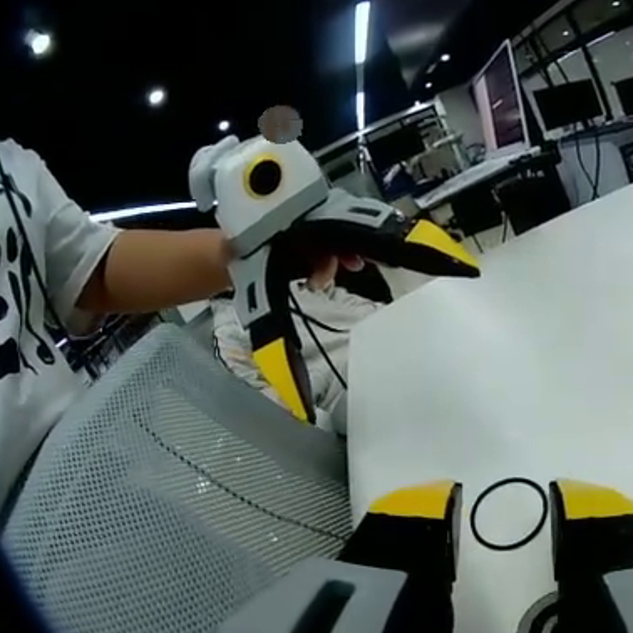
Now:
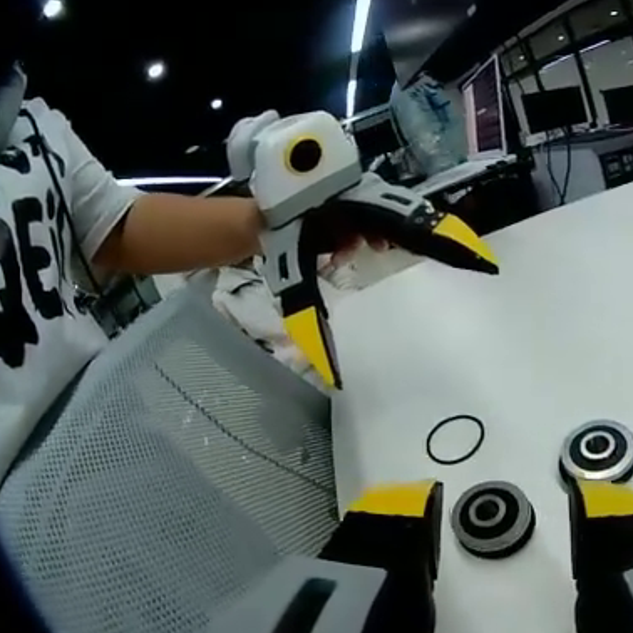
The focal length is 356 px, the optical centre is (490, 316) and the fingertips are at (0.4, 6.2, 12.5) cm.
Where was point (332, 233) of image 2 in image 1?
[304, 256]
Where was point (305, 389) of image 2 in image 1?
[309, 431]
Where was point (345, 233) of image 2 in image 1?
[318, 254]
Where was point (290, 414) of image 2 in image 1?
[291, 461]
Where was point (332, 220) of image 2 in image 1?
[301, 242]
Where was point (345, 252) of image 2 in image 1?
[320, 274]
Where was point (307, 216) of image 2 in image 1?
[274, 241]
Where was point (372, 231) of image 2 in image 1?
[345, 249]
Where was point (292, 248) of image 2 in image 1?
[260, 277]
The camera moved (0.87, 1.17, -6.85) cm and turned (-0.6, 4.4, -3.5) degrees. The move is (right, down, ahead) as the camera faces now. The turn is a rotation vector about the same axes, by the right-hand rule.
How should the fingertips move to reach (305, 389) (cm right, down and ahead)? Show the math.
Same point in image 1: (309, 431)
Lens distortion: large, but it mostly cancels out here
With the camera's turn undone = (309, 431) rotated by (0.6, -4.4, 3.5) degrees = (267, 419)
Shift in x = 267 - 305 = -38 px
Pixels from centre = 267 - 490 = -223 px
Depth = (focal length × move right - pixels from centre × move ahead) / shift = (356 × 0.87 - (-223) × (-6.85)) / (-38) = (309.72 - 1527.55) / (-38) = -1217.83 / (-38) = 32.0 cm
Right of the camera ≈ -18.7 cm
Down from the camera ≈ 7.4 cm
Offset = (right, down, depth) - fingertips = (-18.7, 7.4, 32.0) - (0.4, 6.2, 12.5) = (-19.1, 1.2, 19.5) cm
Between the fingers? no
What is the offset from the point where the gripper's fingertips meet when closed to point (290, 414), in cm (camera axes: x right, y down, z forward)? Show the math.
Same point in image 1: (291, 461)
Lens distortion: too large to triangulate
Estimated depth ≈ 27.7 cm
Right of the camera ≈ -18.2 cm
Down from the camera ≈ 8.9 cm
Offset = (right, down, depth) - fingertips = (-18.2, 8.9, 27.7) - (0.4, 6.2, 12.5) = (-18.6, 2.7, 15.2) cm
Between the fingers? no
